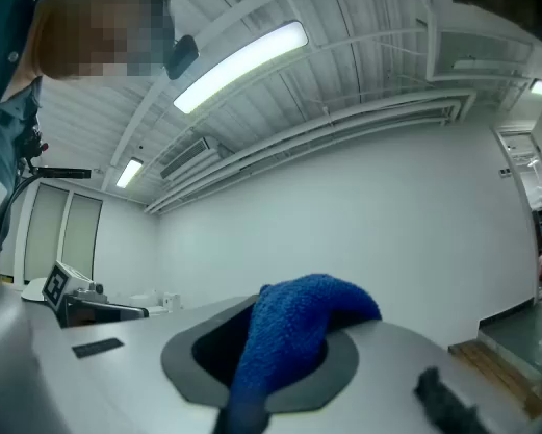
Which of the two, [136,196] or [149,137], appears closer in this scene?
[149,137]

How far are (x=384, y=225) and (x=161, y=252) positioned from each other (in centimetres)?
447.3

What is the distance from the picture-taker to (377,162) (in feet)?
4.877

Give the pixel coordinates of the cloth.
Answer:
[291,332]

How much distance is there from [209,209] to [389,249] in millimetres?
2708

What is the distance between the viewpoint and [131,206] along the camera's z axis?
10.539ft

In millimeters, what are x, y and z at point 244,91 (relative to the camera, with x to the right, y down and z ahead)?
(-257, -1315, 1370)

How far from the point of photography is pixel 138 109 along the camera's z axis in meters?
1.149

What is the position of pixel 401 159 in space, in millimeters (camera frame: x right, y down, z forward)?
(1385, -613, 1357)

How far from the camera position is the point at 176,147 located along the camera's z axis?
2025 millimetres

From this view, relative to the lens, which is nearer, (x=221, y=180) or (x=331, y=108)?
(x=331, y=108)

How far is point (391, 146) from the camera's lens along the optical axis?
1427 mm

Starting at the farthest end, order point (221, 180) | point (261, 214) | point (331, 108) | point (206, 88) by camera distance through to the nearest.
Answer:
point (221, 180) > point (261, 214) > point (331, 108) > point (206, 88)

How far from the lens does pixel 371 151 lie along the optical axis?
153.3cm

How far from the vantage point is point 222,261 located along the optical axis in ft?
7.631

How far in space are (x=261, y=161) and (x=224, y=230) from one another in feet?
3.975

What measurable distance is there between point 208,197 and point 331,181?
216.9 centimetres

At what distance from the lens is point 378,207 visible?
4.624 feet
